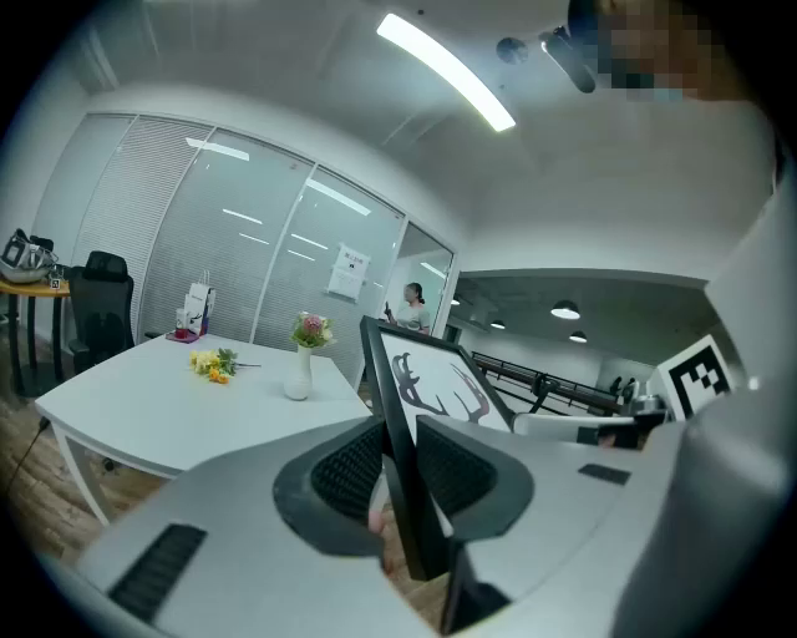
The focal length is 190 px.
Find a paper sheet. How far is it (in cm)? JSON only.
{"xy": [351, 272], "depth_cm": 183.8}
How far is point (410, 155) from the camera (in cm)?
199.0
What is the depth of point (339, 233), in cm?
171.0
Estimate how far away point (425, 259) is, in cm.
251.9
